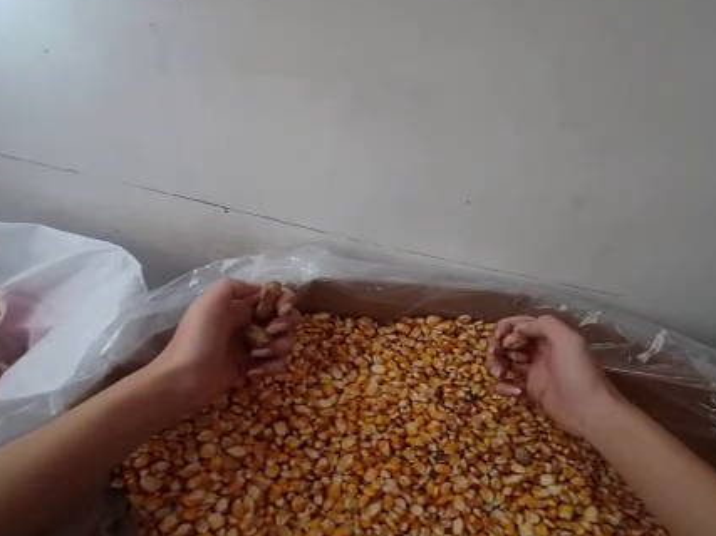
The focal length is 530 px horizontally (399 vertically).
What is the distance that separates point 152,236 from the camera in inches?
21.01

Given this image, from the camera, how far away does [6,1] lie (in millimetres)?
367

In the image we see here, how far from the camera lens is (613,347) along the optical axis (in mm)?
416

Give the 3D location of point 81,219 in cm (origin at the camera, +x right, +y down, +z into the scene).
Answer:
(-28.1, -6.6, 53.3)

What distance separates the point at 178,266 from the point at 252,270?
17.8cm

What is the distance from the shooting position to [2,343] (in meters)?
0.52

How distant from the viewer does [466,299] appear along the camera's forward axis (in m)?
0.44

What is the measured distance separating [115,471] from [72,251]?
0.29m

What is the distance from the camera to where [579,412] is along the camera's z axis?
336 mm

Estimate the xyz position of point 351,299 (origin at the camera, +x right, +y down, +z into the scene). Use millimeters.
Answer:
(-5, 33, 420)

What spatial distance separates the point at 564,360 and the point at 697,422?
0.17 m

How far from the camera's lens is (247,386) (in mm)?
375

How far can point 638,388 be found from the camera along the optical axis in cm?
43.7

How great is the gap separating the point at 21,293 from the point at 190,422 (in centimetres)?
28.5

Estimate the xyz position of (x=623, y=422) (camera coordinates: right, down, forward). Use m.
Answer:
(0.153, 0.118, 0.311)

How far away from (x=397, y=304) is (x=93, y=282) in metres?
0.28

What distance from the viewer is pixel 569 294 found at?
43.7 cm
